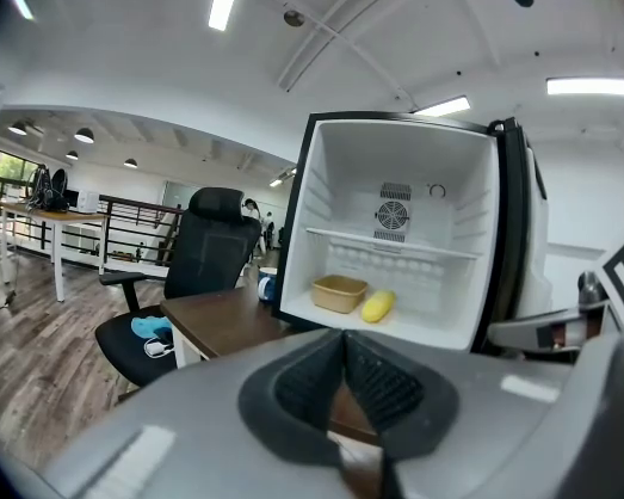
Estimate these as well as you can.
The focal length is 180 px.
Of pixel (245,177) and the corn located at (378,308), the camera is farther from pixel (245,177).
Seen from the camera, pixel (259,178) lies further off than pixel (405,109) by about 6.9 ft.
The range from the camera to pixel (354,321) is 1.1 ft.
Comparing how far pixel (294,136) and pixel (211,257) are from the camera, the nearer is pixel (211,257).
